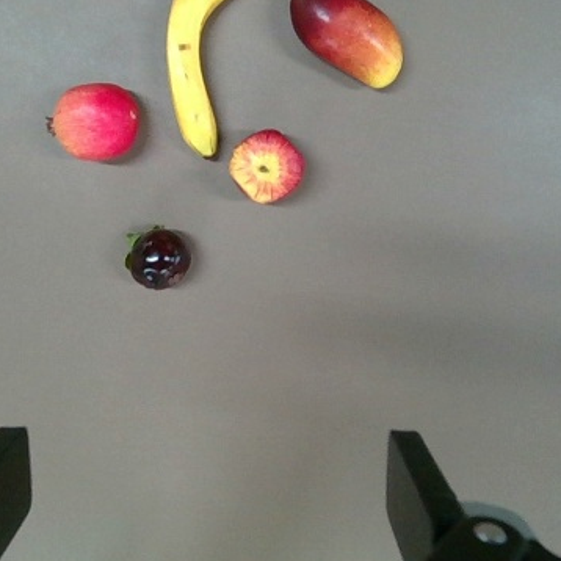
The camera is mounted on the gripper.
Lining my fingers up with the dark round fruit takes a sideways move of 7.5 cm left.
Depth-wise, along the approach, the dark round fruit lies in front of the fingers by 42.6 cm.
